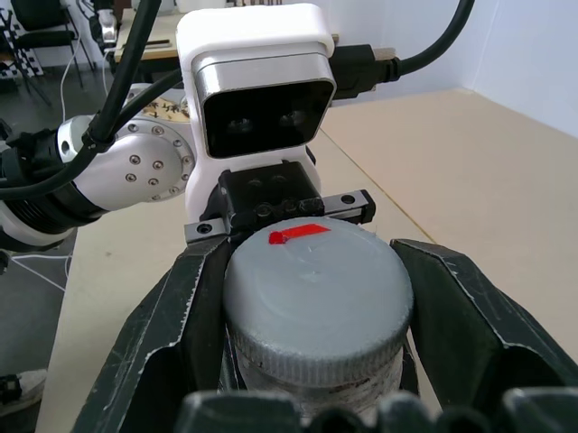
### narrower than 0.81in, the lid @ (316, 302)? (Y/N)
N

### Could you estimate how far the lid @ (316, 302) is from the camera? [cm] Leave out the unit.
8.3

